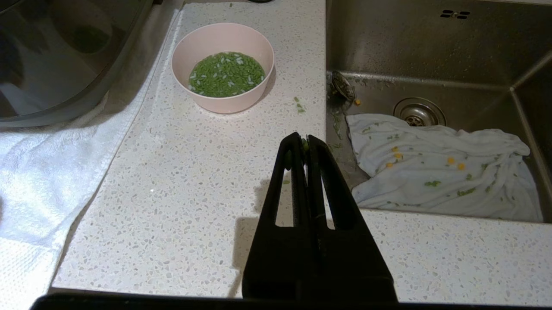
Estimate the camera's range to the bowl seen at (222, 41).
Maybe 15.0 in.
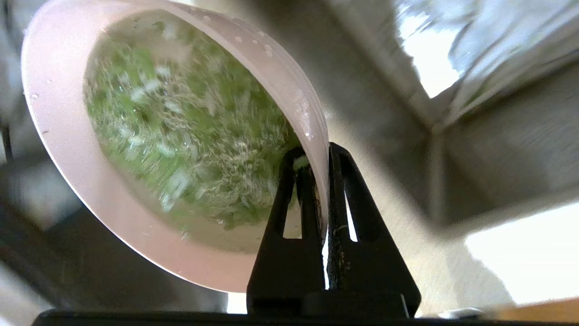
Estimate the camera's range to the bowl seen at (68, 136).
Maybe 6.3 in.
